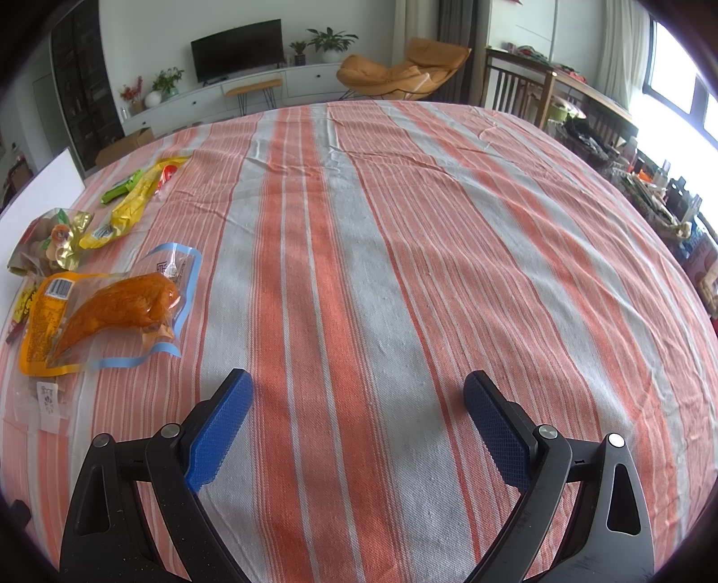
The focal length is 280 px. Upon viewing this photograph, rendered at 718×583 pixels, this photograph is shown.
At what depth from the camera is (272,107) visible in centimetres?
196.4

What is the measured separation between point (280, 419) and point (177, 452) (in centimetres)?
5.1

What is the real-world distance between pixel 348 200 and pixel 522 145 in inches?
11.62

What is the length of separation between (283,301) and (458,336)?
0.090 m

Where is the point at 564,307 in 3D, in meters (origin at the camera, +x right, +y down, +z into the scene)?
(0.127, 0.006, 0.133)

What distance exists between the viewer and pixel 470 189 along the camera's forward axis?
206mm

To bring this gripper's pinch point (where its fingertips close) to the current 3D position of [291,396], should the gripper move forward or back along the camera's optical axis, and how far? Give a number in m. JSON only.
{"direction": "back", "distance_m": 0.019}

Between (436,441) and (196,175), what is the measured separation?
30.9 centimetres

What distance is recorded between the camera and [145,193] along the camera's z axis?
0.674ft

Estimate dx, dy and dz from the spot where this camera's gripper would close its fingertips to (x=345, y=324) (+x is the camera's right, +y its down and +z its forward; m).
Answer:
(-0.006, -0.024, 0.003)

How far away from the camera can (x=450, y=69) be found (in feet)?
4.288

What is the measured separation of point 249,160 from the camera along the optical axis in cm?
24.7

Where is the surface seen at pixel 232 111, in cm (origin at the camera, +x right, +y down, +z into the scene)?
(-110.5, -168.3, 191.3)

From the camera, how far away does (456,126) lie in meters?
0.316

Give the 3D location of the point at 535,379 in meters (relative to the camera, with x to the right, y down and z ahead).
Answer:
(0.087, 0.039, 0.109)

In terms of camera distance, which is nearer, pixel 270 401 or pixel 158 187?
pixel 270 401

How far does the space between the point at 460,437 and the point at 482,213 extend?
159mm

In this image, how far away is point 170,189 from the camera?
0.746 ft

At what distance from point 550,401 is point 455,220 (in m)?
0.132

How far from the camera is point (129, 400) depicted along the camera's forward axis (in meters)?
0.103

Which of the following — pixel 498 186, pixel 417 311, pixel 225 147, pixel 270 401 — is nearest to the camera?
pixel 270 401

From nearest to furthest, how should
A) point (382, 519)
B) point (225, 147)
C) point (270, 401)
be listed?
1. point (382, 519)
2. point (270, 401)
3. point (225, 147)

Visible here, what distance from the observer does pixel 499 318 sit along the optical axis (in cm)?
13.1

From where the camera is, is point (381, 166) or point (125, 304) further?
point (381, 166)

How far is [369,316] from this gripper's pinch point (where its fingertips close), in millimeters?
29

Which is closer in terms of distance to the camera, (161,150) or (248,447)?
(248,447)

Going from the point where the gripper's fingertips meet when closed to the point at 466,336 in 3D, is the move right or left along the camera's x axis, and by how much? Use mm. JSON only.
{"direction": "right", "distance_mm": 53}
